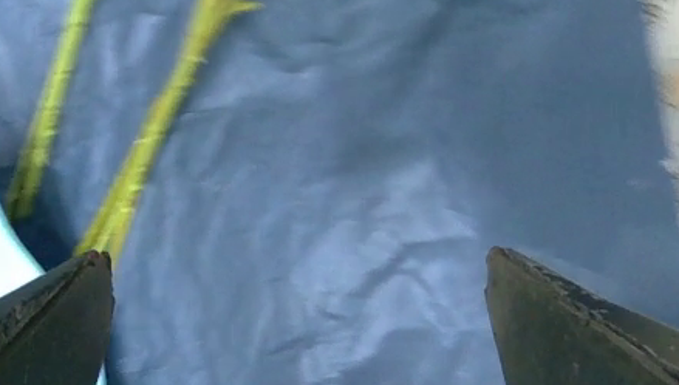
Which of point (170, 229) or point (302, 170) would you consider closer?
point (302, 170)

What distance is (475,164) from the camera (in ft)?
0.827

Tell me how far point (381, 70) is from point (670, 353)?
0.188m

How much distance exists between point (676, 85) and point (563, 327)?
0.146 meters

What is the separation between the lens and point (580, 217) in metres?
0.241

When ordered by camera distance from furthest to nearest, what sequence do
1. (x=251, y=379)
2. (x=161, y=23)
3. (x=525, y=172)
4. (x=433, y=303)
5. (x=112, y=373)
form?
1. (x=112, y=373)
2. (x=251, y=379)
3. (x=161, y=23)
4. (x=433, y=303)
5. (x=525, y=172)

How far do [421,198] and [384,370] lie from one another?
80mm

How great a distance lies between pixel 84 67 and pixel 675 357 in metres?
0.310

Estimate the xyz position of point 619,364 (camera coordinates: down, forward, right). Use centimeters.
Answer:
(2.2, 8.8, 3.6)

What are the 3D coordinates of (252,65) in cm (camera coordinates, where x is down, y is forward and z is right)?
(-5.4, 28.4, -3.7)

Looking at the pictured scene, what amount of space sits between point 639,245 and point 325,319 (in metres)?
0.133

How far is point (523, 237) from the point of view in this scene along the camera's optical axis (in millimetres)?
252

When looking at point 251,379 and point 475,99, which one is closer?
point 475,99

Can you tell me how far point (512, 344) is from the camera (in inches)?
5.20

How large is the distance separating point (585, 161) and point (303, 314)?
13.9 centimetres

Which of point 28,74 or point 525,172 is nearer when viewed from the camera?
point 525,172

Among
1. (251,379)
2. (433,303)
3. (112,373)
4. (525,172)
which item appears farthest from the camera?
(112,373)

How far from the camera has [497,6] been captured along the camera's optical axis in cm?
23.6

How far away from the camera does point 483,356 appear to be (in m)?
0.270

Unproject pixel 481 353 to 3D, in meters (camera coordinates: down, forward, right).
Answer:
(0.064, 0.270, 0.056)

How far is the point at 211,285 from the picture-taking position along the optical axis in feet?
1.066

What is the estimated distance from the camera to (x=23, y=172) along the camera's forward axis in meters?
0.364

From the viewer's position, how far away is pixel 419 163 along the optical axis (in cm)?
26.2
